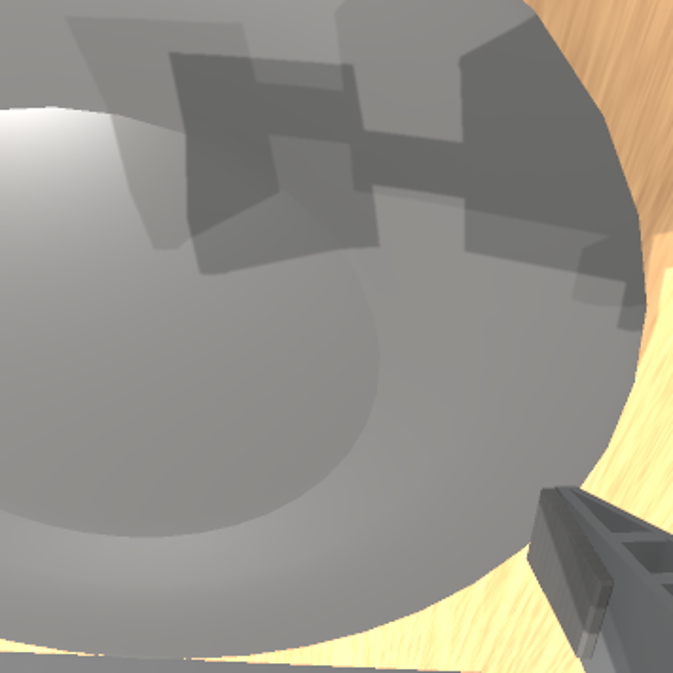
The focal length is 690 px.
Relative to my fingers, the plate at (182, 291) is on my left.
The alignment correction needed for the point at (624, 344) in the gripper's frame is 8 centimetres to the right and 1 centimetre up.
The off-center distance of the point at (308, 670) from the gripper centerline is 3 centimetres to the right.
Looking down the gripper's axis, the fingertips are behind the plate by 7 centimetres.
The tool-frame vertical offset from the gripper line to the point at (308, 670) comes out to 20 centimetres down.
